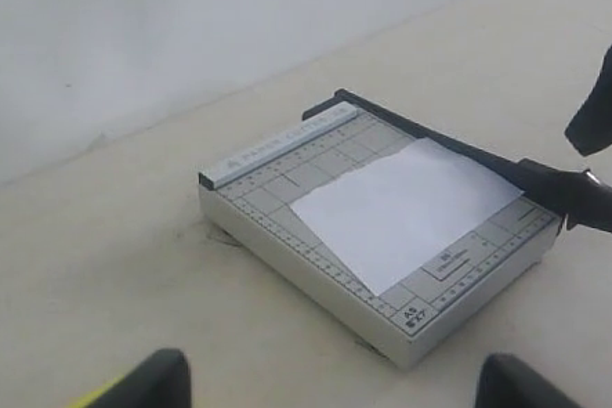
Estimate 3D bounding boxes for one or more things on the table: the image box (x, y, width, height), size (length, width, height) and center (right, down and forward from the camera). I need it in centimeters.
1. paper cutter: [199, 102, 362, 266]; [22.5, 17.8, 4.4]; [5.3, 1.3, 52.1] cm

